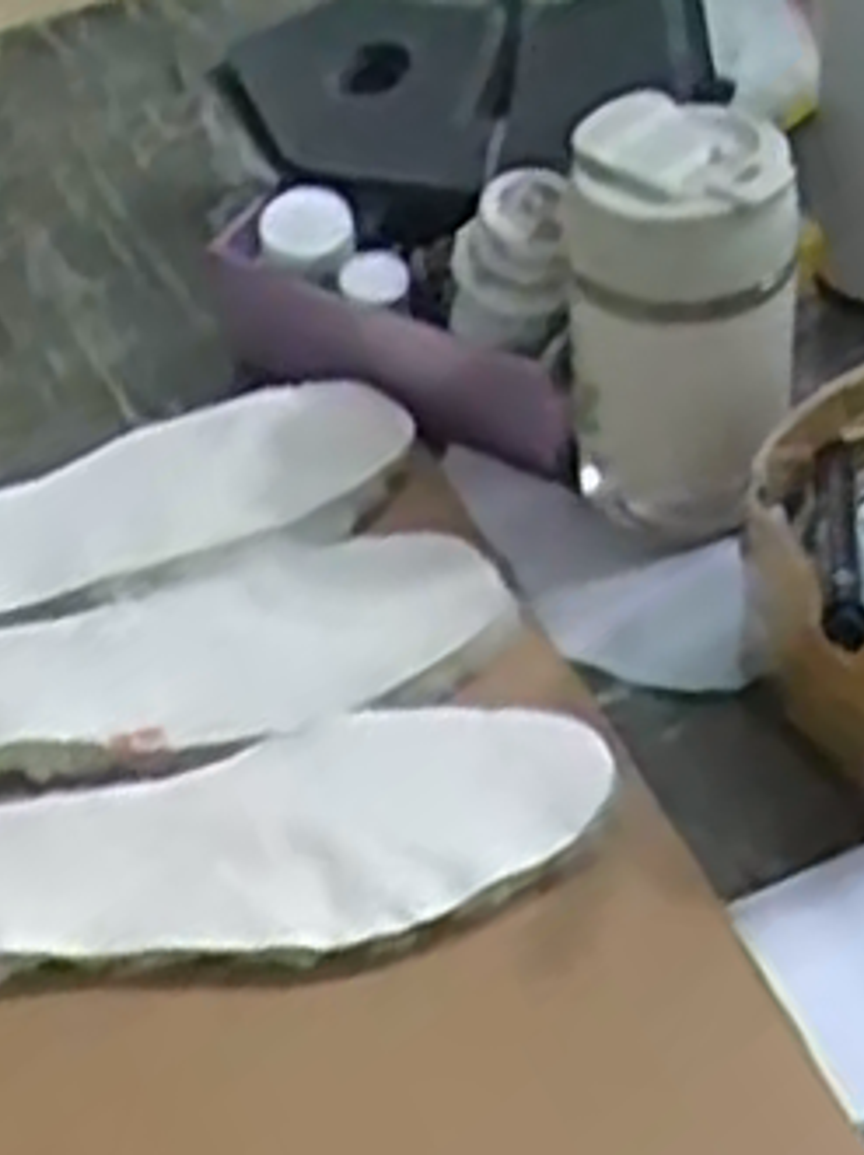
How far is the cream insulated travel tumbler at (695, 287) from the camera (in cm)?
79.7
